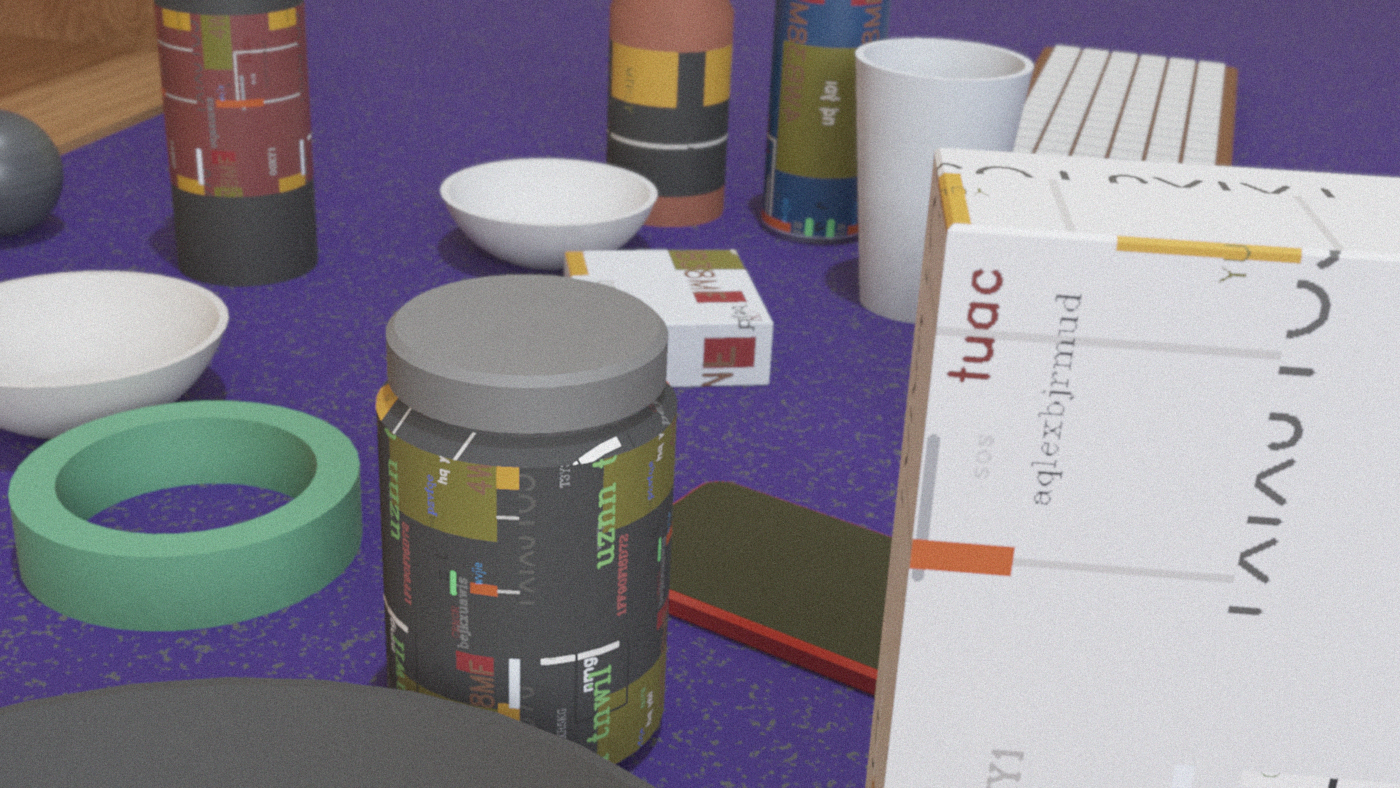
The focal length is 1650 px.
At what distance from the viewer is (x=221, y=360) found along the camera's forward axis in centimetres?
63.0

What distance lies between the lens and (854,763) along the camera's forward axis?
421mm

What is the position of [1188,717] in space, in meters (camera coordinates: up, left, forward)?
(-0.051, -0.078, 0.262)

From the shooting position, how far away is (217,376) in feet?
2.025

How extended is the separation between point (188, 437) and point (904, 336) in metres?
0.295

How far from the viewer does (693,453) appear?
1.893ft

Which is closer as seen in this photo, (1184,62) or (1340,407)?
(1340,407)

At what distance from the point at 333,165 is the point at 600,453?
539mm

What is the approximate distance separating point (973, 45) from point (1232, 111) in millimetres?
359

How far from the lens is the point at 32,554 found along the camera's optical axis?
0.467 m

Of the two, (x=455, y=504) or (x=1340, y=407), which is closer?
(x=1340, y=407)

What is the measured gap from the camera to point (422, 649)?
391mm

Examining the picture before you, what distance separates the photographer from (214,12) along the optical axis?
65.1cm

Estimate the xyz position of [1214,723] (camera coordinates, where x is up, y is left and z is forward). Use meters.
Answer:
(-0.052, -0.082, 0.262)

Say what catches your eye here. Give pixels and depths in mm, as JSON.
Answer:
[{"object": "bowl", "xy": [99, 344], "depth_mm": 614}]

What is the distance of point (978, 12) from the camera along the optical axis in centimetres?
130.2

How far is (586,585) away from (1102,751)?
146 mm

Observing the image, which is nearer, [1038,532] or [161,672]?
[1038,532]
